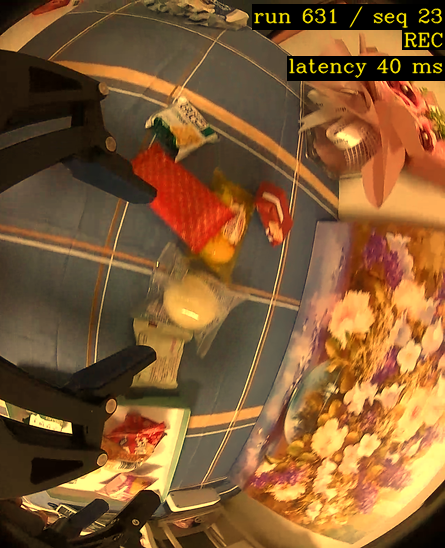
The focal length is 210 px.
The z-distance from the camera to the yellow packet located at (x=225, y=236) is 0.211 metres.
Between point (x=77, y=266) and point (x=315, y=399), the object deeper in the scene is point (x=315, y=399).
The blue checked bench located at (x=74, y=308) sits 0.181 metres from the camera.
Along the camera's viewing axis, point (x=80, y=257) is 0.180 metres out.
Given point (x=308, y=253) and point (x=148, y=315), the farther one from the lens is point (x=308, y=253).
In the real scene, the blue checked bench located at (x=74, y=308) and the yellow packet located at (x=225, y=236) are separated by 0.173 metres, point to point.
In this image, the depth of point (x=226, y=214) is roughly 0.206 metres.
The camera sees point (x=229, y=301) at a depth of 0.215 metres.
